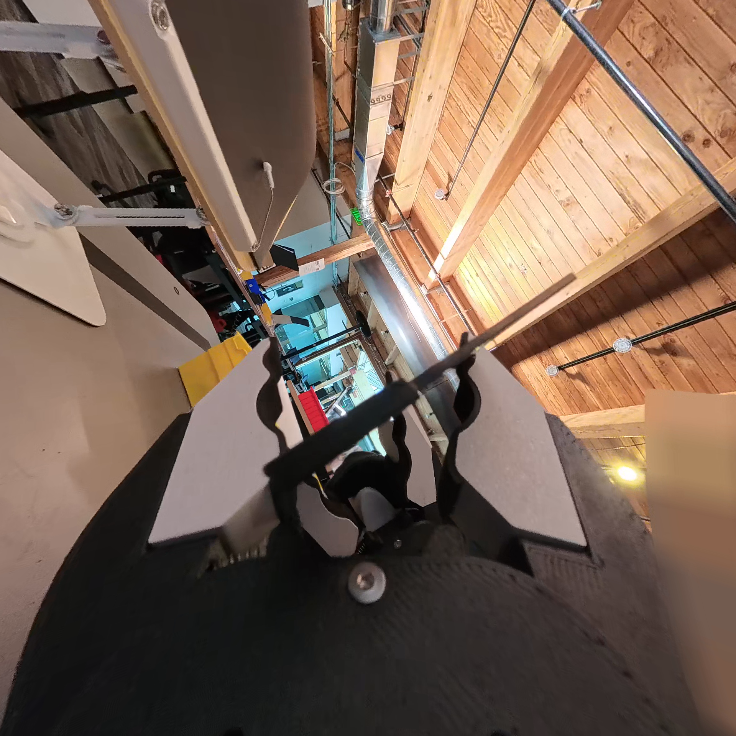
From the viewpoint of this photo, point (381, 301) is 5.0 metres away.
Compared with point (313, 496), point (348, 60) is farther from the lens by 3.9 metres.
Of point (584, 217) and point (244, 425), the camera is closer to point (244, 425).
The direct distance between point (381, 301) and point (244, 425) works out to 5.0 metres.
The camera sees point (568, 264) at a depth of 2.8 metres.
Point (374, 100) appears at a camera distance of 3.2 metres.
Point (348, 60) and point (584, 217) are 3.8 metres apart.
